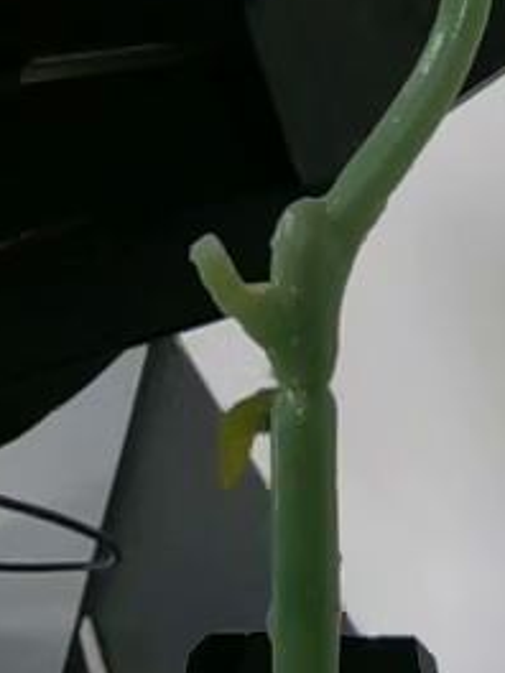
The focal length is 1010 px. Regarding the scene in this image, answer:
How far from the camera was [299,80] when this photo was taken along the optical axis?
0.476 feet

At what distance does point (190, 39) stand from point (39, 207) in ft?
0.111

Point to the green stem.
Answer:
[307,546]

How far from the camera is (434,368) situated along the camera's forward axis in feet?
2.025

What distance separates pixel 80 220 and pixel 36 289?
11mm

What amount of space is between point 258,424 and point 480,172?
0.943ft

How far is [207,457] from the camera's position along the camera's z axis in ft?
8.781

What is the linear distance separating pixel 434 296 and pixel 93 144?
497 mm

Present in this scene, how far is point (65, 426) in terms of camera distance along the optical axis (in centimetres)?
306.0

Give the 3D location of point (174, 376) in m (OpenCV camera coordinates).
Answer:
(-0.217, 0.103, 2.900)

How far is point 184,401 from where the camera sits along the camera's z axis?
283.4 cm

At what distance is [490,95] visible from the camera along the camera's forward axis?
57.4cm

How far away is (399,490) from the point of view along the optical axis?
64.8 cm

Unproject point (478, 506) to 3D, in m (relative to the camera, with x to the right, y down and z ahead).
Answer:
(0.126, 0.093, 0.578)

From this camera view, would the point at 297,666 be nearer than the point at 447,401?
Yes

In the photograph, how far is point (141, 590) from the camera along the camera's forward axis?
119.06 inches
